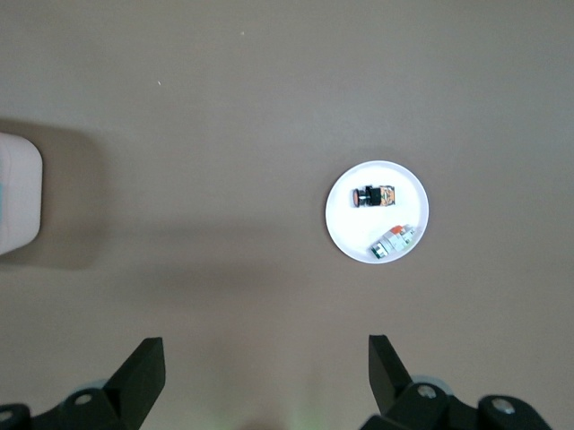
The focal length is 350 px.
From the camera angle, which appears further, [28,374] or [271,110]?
[28,374]

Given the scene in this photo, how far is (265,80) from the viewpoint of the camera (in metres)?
0.602

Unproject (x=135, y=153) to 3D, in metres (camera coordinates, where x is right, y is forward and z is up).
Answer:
(-0.272, 0.615, 0.112)

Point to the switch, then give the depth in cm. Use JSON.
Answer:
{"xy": [374, 196], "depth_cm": 60.6}

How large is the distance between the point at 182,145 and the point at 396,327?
52.6cm

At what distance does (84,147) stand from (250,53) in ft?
1.105

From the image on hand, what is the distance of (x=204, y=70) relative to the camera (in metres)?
0.597

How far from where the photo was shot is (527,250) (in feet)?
2.138

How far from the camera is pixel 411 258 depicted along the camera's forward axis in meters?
0.650

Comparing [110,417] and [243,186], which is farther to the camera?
[243,186]

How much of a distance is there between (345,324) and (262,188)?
305 millimetres

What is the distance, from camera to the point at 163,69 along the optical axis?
1.955 ft

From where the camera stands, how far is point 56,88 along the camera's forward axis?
597 millimetres

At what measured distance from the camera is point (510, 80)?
0.608m

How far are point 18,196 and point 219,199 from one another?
1.028ft

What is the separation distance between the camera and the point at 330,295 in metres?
0.657

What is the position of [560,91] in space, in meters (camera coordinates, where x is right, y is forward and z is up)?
(0.482, 0.611, 0.222)

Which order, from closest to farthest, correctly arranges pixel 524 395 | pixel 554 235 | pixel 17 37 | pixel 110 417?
pixel 110 417, pixel 17 37, pixel 554 235, pixel 524 395
